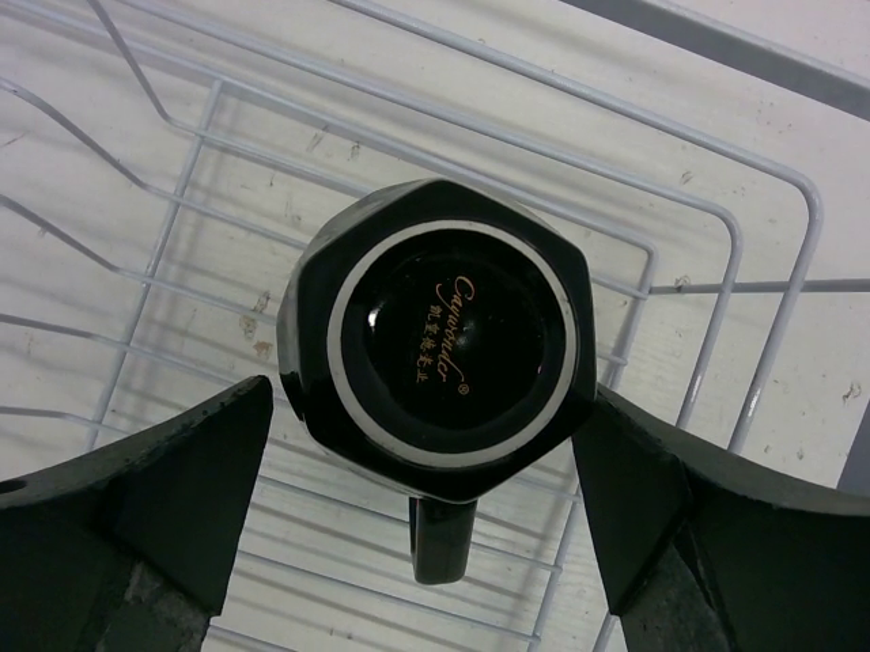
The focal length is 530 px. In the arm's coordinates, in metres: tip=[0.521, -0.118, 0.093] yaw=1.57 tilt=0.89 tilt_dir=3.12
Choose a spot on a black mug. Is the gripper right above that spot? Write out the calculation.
Black mug: at (437, 333)
Going straight down, the gripper lands at: (414, 417)
Gap right in the image ≈ 0.005 m
Gap up in the image ≈ 0.022 m
Image right, in the arm's axes = (cos(yaw), sin(yaw)) = (cos(1.57), sin(1.57)) = (0.001, 1.000)
Image up, in the arm's axes = (-sin(yaw), cos(yaw)) = (-1.000, 0.001)
Move = gap right · image right + gap up · image up = 0.005 · (0.001, 1.000) + 0.022 · (-1.000, 0.001) = (-0.022, 0.005) m
New position = tip + move = (0.521, -0.118) + (-0.022, 0.005) = (0.499, -0.113) m
Distance to move = √((-0.022)² + 0.005²) = 0.023 m
Lined up (within 0.02 m)? 0.023 ≥ 0.02, so no
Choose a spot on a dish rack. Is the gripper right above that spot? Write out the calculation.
Dish rack: at (324, 544)
Going straight down, the gripper lands at: (414, 417)
Gap right in the image ≈ -0.039 m
Gap up in the image ≈ -0.063 m
Image right, in the arm's axes = (cos(yaw), sin(yaw)) = (cos(1.57), sin(1.57)) = (0.001, 1.000)
Image up, in the arm's axes = (-sin(yaw), cos(yaw)) = (-1.000, 0.001)
Move = gap right · image right + gap up · image up = -0.039 · (0.001, 1.000) + (-0.063) · (-1.000, 0.001) = (0.063, -0.039) m
New position = tip + move = (0.521, -0.118) + (0.063, -0.039) = (0.584, -0.157) m
Distance to move = √(0.063² + (-0.039)²) = 0.074 m
Lined up (within 0.02 m)? 0.074 ≥ 0.02, so no
